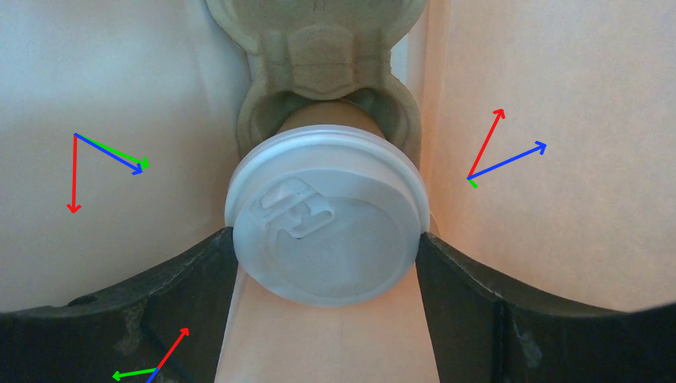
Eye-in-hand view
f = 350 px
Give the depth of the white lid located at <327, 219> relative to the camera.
Its depth is about 13.2 centimeters.
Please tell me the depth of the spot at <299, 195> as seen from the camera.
Close to 12.7 centimeters.
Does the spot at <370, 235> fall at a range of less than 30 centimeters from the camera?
Yes
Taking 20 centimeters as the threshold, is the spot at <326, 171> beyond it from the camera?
No
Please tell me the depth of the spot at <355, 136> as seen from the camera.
It's roughly 12.8 centimeters from the lens.
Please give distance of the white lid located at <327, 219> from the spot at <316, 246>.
I get 1.4 centimeters.
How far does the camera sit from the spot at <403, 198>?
Estimated at 12.6 centimeters.
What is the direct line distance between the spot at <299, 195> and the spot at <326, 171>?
1.4 centimeters
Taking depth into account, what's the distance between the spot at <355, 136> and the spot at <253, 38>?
9.3 centimeters or so.
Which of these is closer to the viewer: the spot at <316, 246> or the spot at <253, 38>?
the spot at <316, 246>
